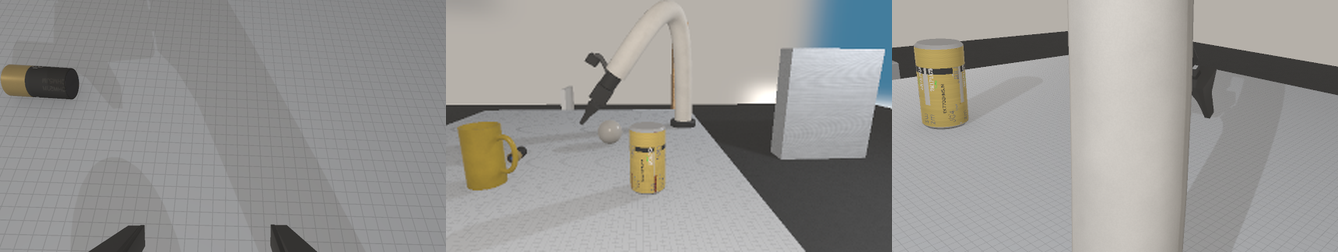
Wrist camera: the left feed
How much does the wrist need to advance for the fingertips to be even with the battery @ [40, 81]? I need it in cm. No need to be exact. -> 9
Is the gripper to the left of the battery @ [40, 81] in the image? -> No.
